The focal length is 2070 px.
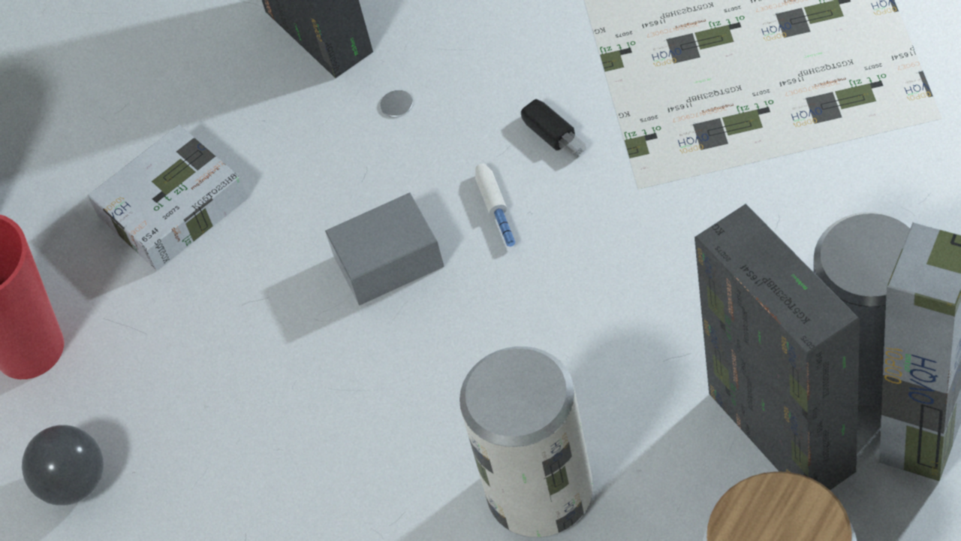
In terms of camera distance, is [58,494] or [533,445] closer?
[533,445]

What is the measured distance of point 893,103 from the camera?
1.408 meters

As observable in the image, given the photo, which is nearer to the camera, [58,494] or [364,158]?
[58,494]

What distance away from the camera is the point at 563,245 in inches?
54.36

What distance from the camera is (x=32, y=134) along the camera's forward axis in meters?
1.500

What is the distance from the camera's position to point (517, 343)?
1.342 m

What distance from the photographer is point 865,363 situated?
1.235 m

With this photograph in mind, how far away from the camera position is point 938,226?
1348mm

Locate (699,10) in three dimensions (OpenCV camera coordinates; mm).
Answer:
(156, -185, 1478)

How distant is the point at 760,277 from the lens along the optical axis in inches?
44.78

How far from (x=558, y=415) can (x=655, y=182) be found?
0.922 ft

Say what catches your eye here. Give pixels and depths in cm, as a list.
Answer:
- box (168, 197): 141.6 cm
- plug (493, 200): 139.4 cm

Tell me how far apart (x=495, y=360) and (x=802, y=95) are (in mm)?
356

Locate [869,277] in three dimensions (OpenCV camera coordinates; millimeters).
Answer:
(223, 4, 1189)

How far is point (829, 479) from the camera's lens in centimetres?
124.0

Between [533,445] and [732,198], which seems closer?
[533,445]

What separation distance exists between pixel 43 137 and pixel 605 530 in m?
0.523

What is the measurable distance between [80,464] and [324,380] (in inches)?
6.53
